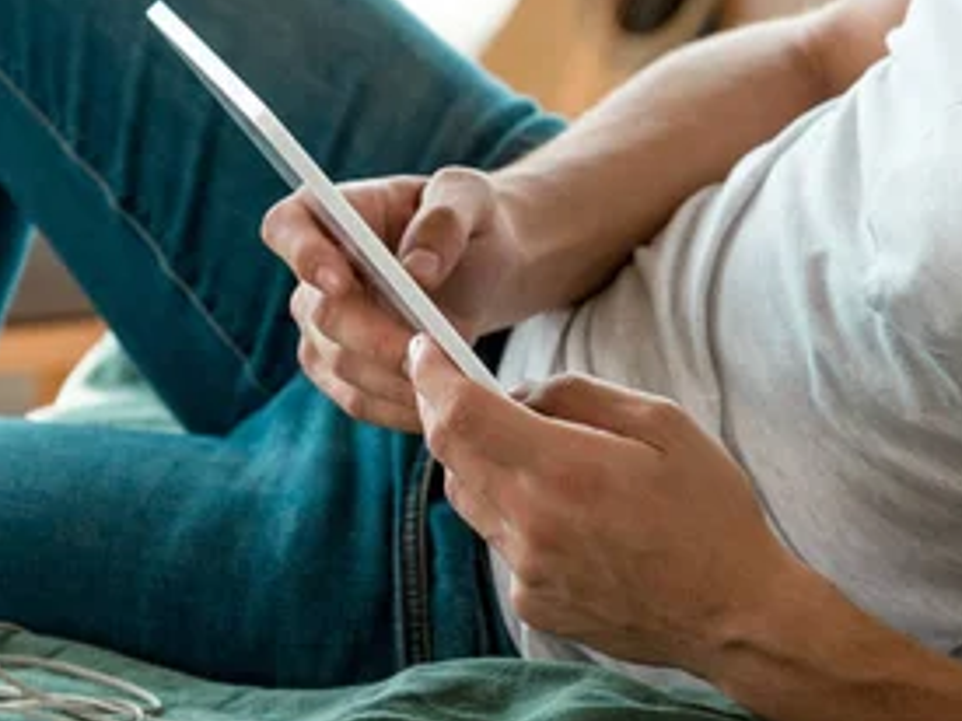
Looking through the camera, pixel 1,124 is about 241cm away.
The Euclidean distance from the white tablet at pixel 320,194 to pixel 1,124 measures 49cm.
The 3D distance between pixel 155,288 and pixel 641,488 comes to 54cm.
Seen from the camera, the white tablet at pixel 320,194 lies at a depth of 196cm.
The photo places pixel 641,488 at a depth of 192cm.
